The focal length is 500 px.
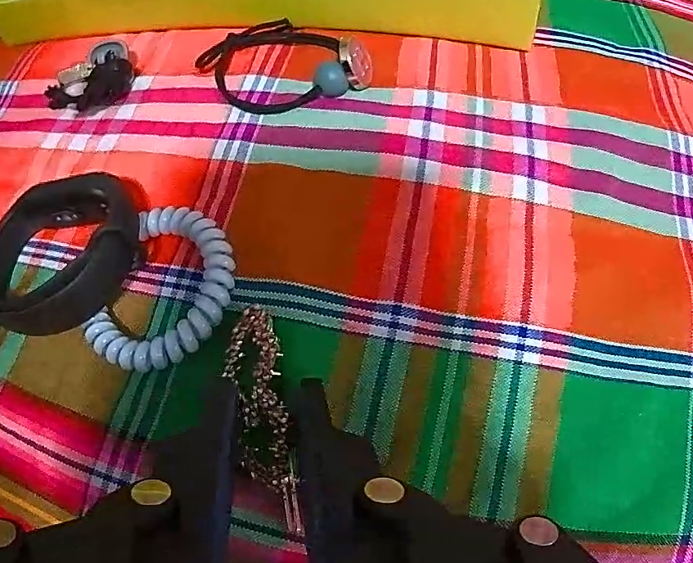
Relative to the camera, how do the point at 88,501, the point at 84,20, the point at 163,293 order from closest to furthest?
the point at 88,501, the point at 163,293, the point at 84,20

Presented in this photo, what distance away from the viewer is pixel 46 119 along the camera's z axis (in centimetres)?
18.8

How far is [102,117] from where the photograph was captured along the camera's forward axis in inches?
7.25

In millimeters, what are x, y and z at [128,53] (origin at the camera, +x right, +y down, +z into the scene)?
(-98, -108, 202)

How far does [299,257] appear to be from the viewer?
0.150m

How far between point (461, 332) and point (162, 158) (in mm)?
119

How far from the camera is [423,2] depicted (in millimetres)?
172

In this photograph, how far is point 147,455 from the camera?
0.416ft

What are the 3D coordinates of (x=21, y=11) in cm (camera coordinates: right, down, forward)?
(-16.4, -14.4, 19.5)

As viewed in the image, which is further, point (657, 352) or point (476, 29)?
point (476, 29)

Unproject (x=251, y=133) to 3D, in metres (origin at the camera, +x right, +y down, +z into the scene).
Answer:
(-0.033, -0.053, 0.171)

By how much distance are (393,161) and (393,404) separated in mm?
78

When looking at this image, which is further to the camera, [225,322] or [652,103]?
[652,103]

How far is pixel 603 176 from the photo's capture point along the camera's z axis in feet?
0.510

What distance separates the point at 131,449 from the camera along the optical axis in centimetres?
12.7

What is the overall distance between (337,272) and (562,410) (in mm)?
76

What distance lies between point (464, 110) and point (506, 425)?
0.107 m

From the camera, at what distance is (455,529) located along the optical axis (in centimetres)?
7.3

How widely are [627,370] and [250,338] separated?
11.0 cm

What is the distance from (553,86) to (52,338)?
20.3 cm

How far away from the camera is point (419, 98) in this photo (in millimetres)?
174

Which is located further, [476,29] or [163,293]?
[476,29]

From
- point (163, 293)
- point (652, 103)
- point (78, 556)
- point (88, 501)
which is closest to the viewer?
point (78, 556)
